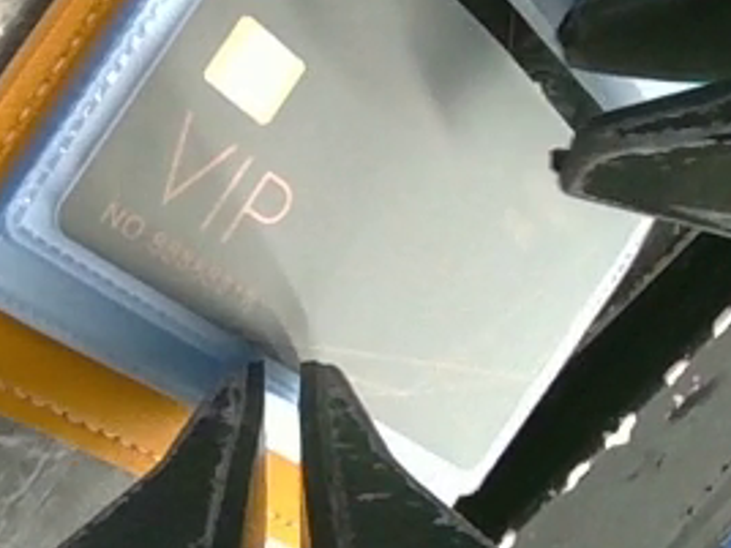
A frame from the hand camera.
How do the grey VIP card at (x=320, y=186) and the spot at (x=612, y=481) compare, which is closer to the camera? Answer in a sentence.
For the grey VIP card at (x=320, y=186) versus the spot at (x=612, y=481), closer to the camera is the grey VIP card at (x=320, y=186).
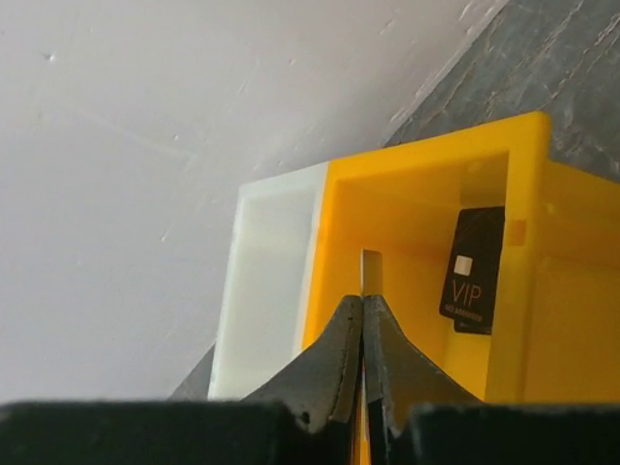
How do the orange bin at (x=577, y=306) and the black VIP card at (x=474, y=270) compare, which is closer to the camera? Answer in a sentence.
For the orange bin at (x=577, y=306) versus the black VIP card at (x=474, y=270), closer to the camera is the orange bin.
